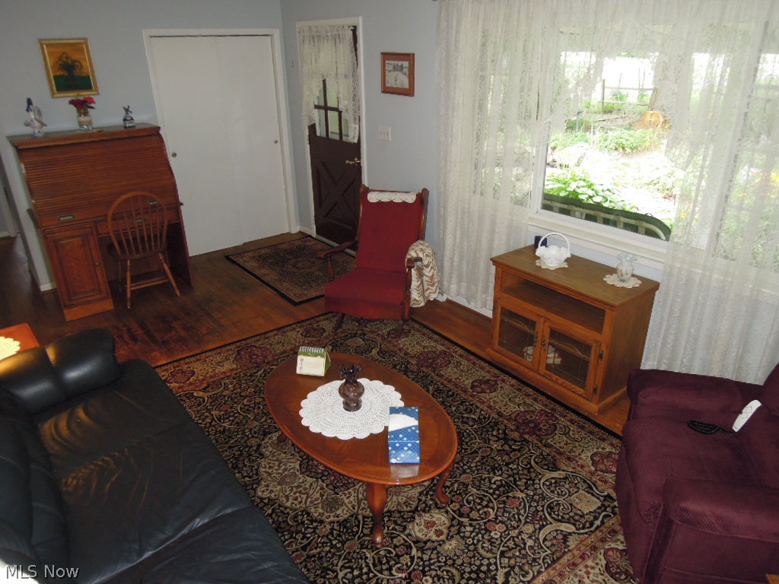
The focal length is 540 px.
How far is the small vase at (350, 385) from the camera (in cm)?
247.0
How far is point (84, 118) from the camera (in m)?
4.367
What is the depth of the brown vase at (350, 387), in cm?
247.0
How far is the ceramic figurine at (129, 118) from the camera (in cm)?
455.8
